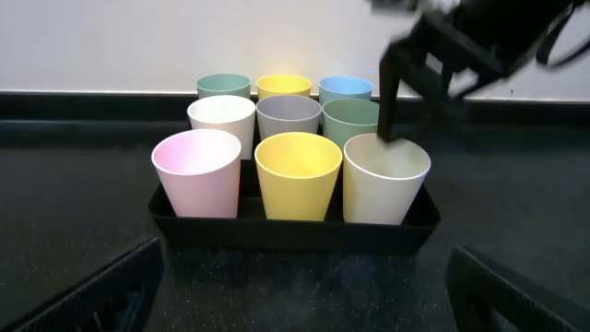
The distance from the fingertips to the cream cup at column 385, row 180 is 160 mm.
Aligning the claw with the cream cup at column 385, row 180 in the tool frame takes 67 mm to the right and 40 mm down.
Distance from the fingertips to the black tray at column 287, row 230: 165 mm.
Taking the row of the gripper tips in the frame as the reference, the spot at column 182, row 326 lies below it.
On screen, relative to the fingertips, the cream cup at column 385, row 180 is higher.
